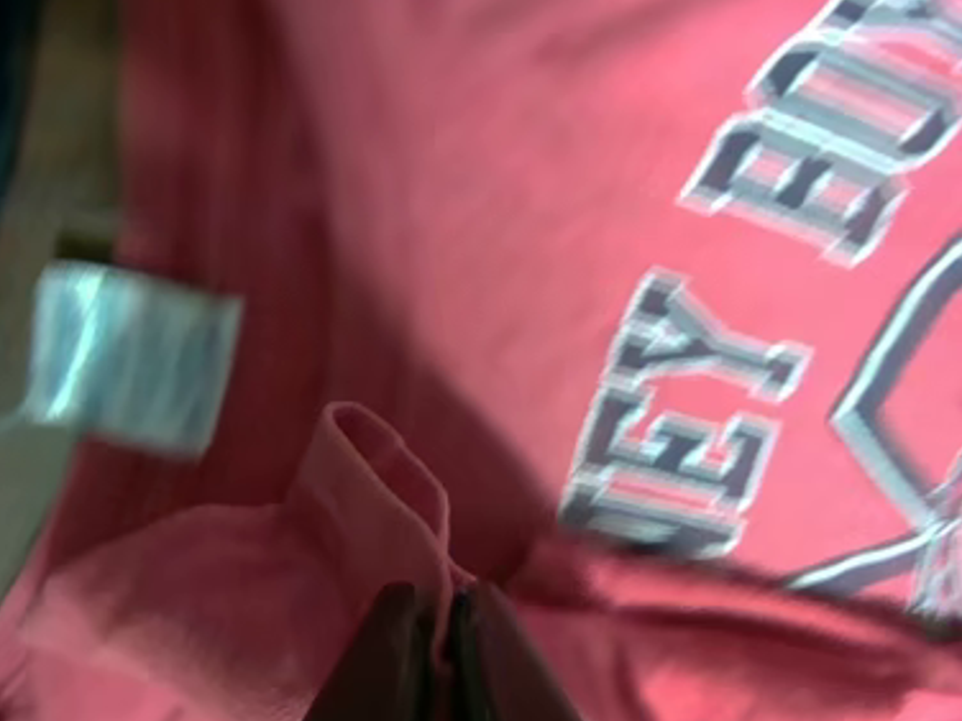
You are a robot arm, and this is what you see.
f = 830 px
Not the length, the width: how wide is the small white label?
approx. 3.6 cm
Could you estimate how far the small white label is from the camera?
approx. 15.8 cm
